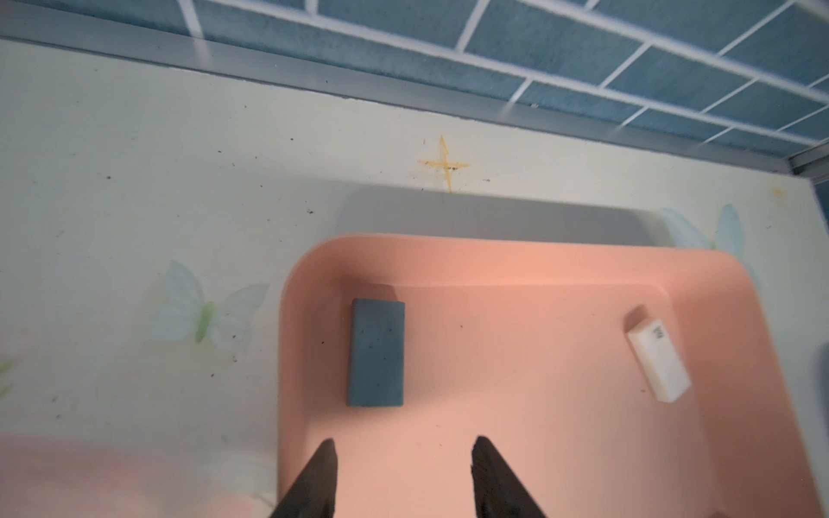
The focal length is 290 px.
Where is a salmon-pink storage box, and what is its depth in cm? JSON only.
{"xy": [525, 373], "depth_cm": 16.0}
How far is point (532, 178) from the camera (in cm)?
19.8
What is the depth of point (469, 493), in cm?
13.6
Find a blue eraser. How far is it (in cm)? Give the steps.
Pixel: (375, 376)
Endpoints: (351, 352), (403, 353)
Apparent span = √((403 − 351)² + (353 − 352)²) = 52 px
Physical span ≈ 2.4 cm
Depth = focal length × physical span / apparent span = 290 × 2.4 / 52 = 13.4 cm
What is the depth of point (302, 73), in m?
0.177
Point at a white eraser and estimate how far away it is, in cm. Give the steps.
Pixel: (663, 367)
Endpoints: (641, 322), (677, 398)
Apparent span = √((677 − 641)² + (398 − 322)²) = 84 px
Physical span ≈ 5.2 cm
Depth = focal length × physical span / apparent span = 290 × 5.2 / 84 = 18.0 cm
